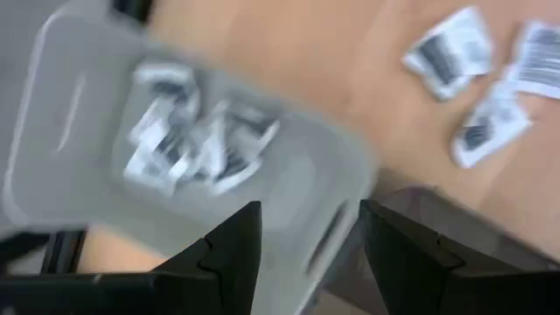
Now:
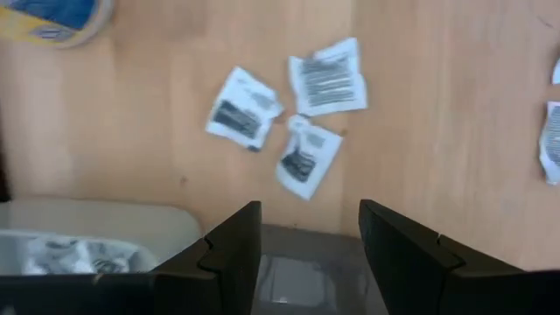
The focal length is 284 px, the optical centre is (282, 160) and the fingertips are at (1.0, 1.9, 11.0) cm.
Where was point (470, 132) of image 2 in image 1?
out of view
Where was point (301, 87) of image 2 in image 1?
[523, 54]
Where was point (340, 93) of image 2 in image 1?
[557, 76]
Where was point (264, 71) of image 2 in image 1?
[494, 23]
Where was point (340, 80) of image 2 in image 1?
out of view
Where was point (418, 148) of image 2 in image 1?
out of view
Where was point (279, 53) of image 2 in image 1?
[519, 12]
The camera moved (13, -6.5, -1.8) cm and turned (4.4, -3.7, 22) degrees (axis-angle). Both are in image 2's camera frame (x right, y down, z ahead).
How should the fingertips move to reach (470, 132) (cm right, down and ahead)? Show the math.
In image 1: out of view, so can't triangulate
Estimated depth ≈ 20.9 cm
Right of the camera ≈ 14.0 cm
Down from the camera ≈ -2.1 cm
From the fingertips = (right, down, depth) − fingertips = (14.0, -2.1, 20.9) − (1.0, 1.9, 11.0) = (13.0, -4.0, 9.9) cm
Between the fingers? no
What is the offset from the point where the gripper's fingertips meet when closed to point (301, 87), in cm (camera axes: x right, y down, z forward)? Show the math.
In image 1: (523, 54)
Lens distortion: small
Without the rotation = (523, 54) rotated by (-4.4, 3.7, -22) degrees = (490, -13)
Parallax in x = 490 − 301 = 189 px
Pixels from centre = 490 − 282 = 208 px
Depth = (focal length × move right − pixels from centre × move ahead) / parallax = (284 × 13 − 208 × (-1.8)) / 189 = (3692 − (-374.4)) / 189 = 4066.4 / 189 = 21.5 cm
Right of the camera = (x − centre x) × depth / focal length = (301 − 282) × 21.5 / 284 = 1.4 cm
Down from the camera = (y − centre y) × depth / focal length = (87 − 160) × 21.5 / 284 = -5.5 cm
From the fingertips = (right, down, depth) − fingertips = (1.4, -5.5, 21.5) − (1.0, 1.9, 11.0) = (0.4, -7.4, 10.5) cm
Between the fingers? no
